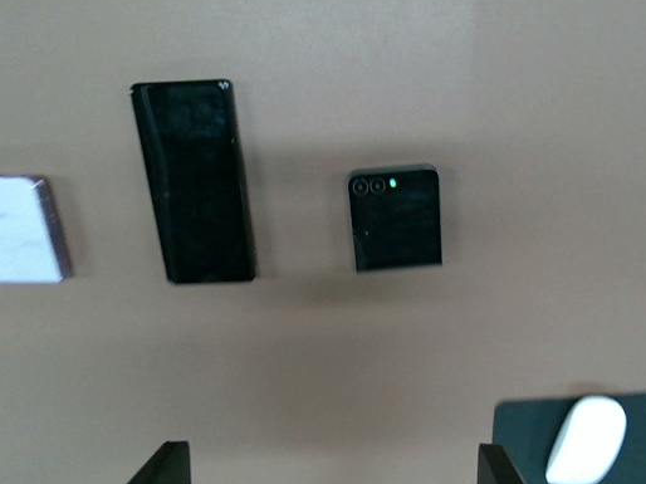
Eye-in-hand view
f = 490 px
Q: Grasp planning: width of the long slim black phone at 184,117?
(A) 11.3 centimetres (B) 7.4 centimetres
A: (B)
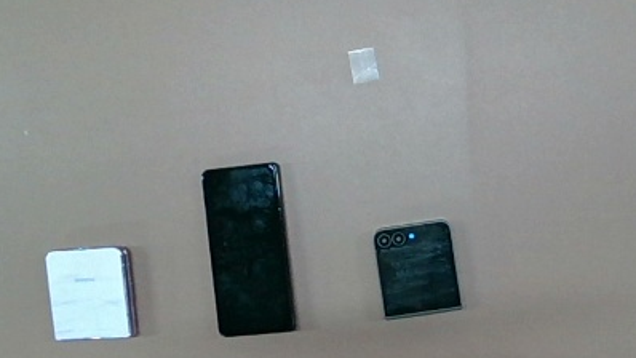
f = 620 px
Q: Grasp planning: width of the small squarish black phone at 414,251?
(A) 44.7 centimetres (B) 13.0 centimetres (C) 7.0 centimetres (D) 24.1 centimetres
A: (C)
